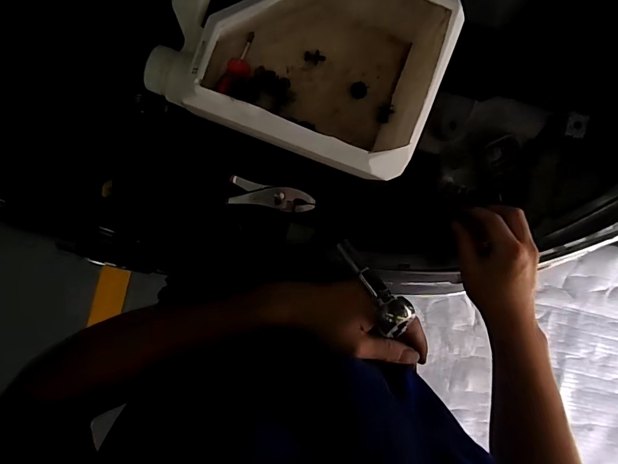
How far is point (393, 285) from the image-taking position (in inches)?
20.28

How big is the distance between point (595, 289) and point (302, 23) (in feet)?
5.20

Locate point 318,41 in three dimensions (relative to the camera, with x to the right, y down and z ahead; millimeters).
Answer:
(11, -227, 445)

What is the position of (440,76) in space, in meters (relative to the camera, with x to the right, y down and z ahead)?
(0.125, -0.151, 0.376)

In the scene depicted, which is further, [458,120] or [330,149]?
[458,120]

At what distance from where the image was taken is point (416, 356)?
0.37 meters

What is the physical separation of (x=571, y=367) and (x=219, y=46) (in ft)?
5.81

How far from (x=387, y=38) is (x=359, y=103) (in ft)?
0.27

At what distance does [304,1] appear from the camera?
0.43m

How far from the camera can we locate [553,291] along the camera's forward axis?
1536mm

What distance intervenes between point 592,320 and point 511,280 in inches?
56.45

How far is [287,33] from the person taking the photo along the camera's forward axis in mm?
436

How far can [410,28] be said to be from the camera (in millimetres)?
453

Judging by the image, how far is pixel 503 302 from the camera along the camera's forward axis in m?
0.45

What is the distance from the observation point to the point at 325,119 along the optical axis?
45.8 cm

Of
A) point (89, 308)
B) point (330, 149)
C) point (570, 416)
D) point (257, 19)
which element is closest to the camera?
point (330, 149)

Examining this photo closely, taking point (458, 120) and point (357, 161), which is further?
point (458, 120)

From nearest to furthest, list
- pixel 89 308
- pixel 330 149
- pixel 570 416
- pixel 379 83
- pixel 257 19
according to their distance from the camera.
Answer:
pixel 330 149
pixel 257 19
pixel 379 83
pixel 89 308
pixel 570 416

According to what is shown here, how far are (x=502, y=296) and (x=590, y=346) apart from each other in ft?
4.88

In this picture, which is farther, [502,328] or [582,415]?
[582,415]

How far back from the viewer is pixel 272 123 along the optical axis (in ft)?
1.17

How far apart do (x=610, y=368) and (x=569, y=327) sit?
25.0cm

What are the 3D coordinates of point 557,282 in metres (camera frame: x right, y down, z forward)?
(0.885, 0.172, 1.528)
